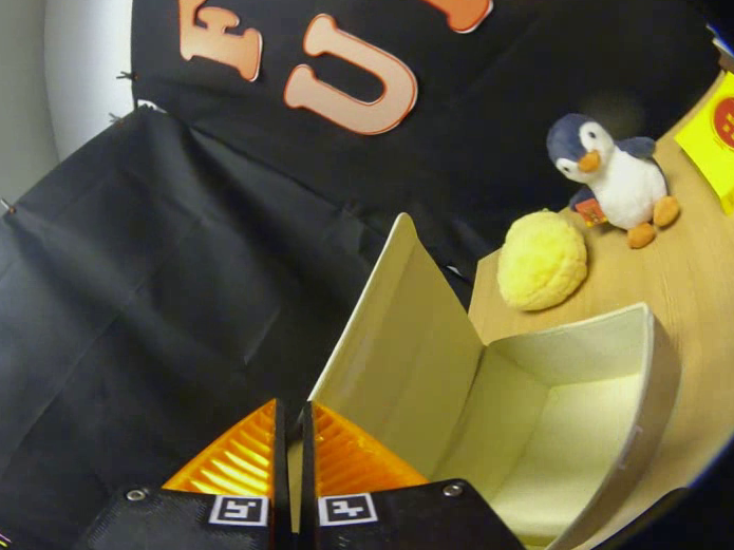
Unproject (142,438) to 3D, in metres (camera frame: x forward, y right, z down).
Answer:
(0.609, -0.502, 0.464)

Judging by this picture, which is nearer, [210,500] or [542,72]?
[210,500]

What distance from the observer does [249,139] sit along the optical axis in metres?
0.945

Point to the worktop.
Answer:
(714, 288)

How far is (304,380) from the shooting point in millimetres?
858

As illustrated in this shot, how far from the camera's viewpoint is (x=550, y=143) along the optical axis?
1.360ft

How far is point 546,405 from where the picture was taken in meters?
0.382

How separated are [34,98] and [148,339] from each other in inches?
72.03

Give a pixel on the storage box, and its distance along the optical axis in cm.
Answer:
(556, 415), 36.0 cm

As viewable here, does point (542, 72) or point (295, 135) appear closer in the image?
point (542, 72)

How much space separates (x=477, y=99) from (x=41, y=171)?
7.879 ft

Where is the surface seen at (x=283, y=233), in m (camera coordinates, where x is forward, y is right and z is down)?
(0.996, -0.244, -0.140)

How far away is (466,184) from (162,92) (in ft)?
3.378

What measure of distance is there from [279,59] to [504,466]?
99.7cm

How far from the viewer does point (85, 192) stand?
0.743 m

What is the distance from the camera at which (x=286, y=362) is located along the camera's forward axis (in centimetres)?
85.3

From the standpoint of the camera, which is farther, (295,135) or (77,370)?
(295,135)

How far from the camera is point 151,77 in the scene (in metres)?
0.816

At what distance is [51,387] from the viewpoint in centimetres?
53.5
